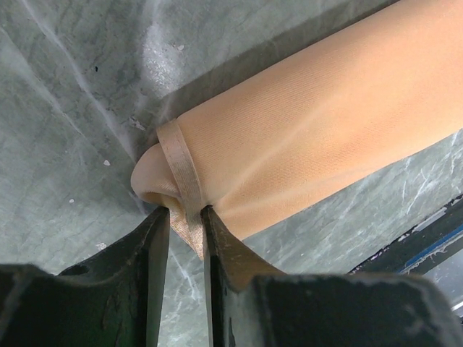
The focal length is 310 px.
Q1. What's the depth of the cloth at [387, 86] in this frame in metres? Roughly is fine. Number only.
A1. 0.12

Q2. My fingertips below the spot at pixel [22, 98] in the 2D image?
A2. yes

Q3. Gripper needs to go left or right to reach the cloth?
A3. right

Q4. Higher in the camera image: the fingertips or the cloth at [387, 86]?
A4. the cloth at [387, 86]

